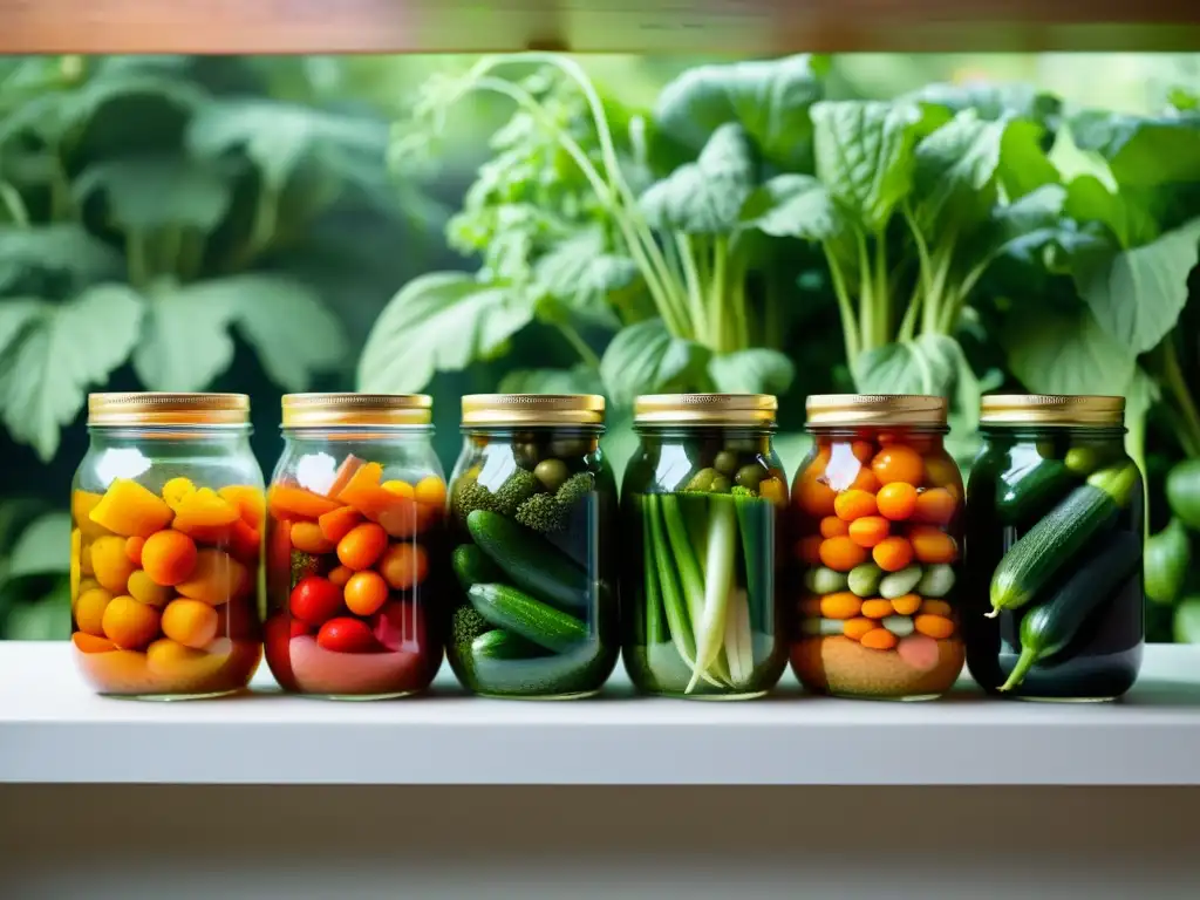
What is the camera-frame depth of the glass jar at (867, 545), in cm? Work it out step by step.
Edge pixels: (878, 394), (876, 699)
Real size across the view ≈ 19.1 cm
Size in pixels = √((878 - 876)² + (699 - 394)²) = 305 px
Focal length ≈ 1240 px
Depth = focal length × real size / size in pixels = 1240 × 19.1 / 305 = 77.7 cm
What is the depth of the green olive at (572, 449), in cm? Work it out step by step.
Edge pixels: (548, 447), (597, 447)
Real size across the view ≈ 3.1 cm
Size in pixels = 597 - 548 = 49 px
Depth = focal length × real size / size in pixels = 1240 × 3.1 / 49 = 78.4 cm
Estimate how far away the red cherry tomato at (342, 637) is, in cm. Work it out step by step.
Edge pixels: (316, 637), (375, 637)
Real size across the view ≈ 3.7 cm
Size in pixels = 375 - 316 = 59 px
Depth = focal length × real size / size in pixels = 1240 × 3.7 / 59 = 77.8 cm
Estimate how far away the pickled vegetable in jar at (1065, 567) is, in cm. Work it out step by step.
Edge pixels: (1053, 394), (1053, 700)
Real size across the view ≈ 19.3 cm
Size in pixels = 700 - 394 = 306 px
Depth = focal length × real size / size in pixels = 1240 × 19.3 / 306 = 78.2 cm
